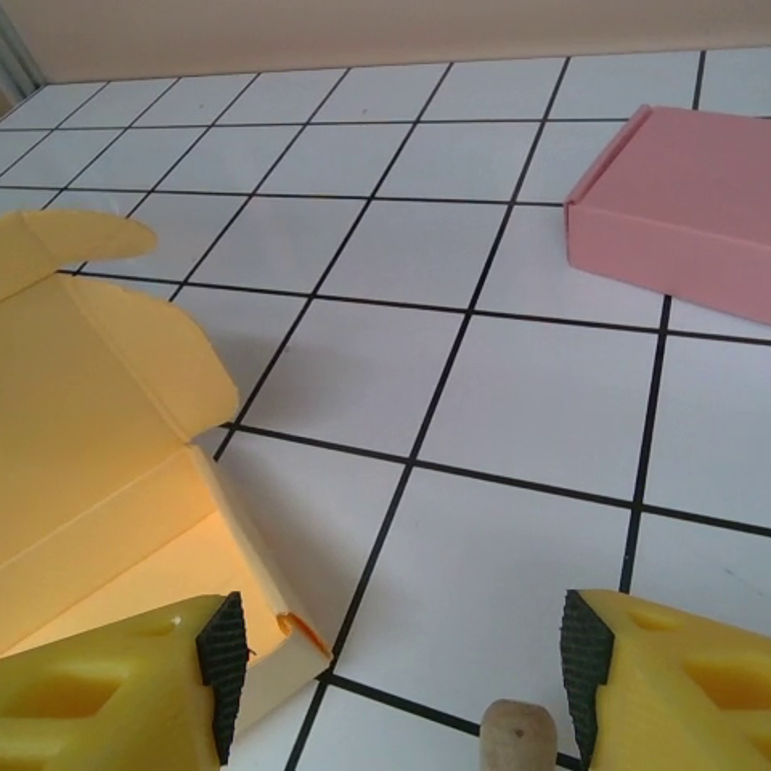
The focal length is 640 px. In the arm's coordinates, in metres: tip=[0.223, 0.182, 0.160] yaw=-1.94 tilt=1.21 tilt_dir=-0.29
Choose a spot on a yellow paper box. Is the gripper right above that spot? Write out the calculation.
Yellow paper box: at (52, 506)
Where the gripper would land: below the image
Offset right in the image ≈ -0.156 m
Offset up in the image ≈ 0.095 m
Image right, in the arm's axes = (cos(yaw), sin(yaw)) = (cos(-1.94), sin(-1.94)) = (-0.361, -0.933)
Image up, in the arm's axes = (-sin(yaw), cos(yaw)) = (0.933, -0.361)
Move = offset right * image right + offset up * image up = -0.156 * (-0.361, -0.933) + 0.095 * (0.933, -0.361) = (0.145, 0.111) m
Goal = tip + move = (0.223, 0.182) + (0.145, 0.111) = (0.368, 0.293) m
Length of the move = sqrt(0.145^2 + 0.111^2) = 0.183 m
Lined up (within 0.02 m)? 0.183 >= 0.02, so no
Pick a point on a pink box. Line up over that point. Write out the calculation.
Pink box: at (765, 220)
Where the gripper would land: below the image
Offset right in the image ≈ 0.151 m
Offset up in the image ≈ 0.214 m
Image right, in the arm's axes = (cos(yaw), sin(yaw)) = (cos(-1.94), sin(-1.94)) = (-0.361, -0.933)
Image up, in the arm's axes = (-sin(yaw), cos(yaw)) = (0.933, -0.361)
Move = offset right * image right + offset up * image up = 0.151 * (-0.361, -0.933) + 0.214 * (0.933, -0.361) = (0.145, -0.218) m
Goal = tip + move = (0.223, 0.182) + (0.145, -0.218) = (0.368, -0.036) m
Length of the move = sqrt(0.145^2 + (-0.218)^2) = 0.262 m
Already lined up (within 0.02 m)? 0.262 >= 0.02, so no
